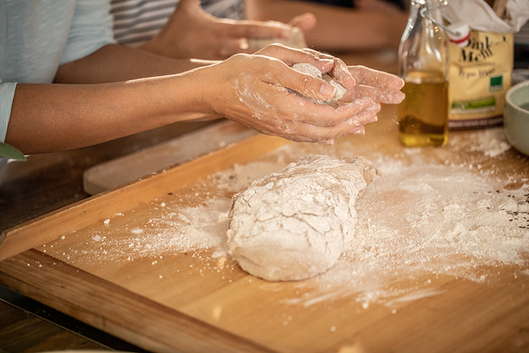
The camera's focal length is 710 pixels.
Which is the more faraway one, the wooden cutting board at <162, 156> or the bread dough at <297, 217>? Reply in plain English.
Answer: As for the wooden cutting board at <162, 156> and the bread dough at <297, 217>, the farther away is the wooden cutting board.
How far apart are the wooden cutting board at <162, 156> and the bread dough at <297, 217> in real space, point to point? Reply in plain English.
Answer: The estimated distance from the bread dough at <297, 217> to the wooden cutting board at <162, 156> is 13.6 in.
